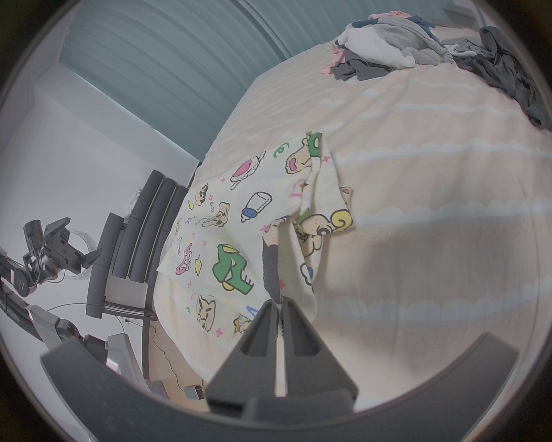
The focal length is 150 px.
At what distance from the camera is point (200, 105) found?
3.925ft

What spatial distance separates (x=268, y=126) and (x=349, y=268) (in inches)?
12.95

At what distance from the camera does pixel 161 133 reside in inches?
54.98

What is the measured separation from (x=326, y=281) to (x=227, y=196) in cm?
14.3

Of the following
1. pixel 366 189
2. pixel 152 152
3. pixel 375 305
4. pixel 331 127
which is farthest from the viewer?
pixel 152 152

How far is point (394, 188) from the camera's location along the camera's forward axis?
0.372ft

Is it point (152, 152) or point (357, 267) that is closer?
point (357, 267)

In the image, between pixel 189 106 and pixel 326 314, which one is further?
pixel 189 106

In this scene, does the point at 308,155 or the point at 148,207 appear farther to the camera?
the point at 148,207

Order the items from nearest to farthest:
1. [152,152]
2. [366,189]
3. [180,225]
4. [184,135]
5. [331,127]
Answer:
1. [366,189]
2. [331,127]
3. [180,225]
4. [152,152]
5. [184,135]

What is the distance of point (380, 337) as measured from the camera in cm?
7.5

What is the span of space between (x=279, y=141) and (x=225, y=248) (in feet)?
0.698

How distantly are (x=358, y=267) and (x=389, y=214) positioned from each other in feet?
0.175

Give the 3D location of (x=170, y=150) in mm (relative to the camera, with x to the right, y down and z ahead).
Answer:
(-1313, -884, 1519)

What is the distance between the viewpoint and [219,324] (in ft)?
0.427

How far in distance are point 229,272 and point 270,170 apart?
11.0 cm

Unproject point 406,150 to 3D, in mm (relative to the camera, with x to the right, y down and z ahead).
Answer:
(137, -74, 116)

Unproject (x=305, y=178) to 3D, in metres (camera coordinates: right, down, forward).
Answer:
(0.027, -0.038, 0.131)

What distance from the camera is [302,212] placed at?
111 mm

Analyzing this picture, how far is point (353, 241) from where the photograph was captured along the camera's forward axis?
0.118m

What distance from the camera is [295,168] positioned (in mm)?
142

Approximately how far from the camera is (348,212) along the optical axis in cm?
10.6

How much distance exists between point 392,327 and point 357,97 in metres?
0.310
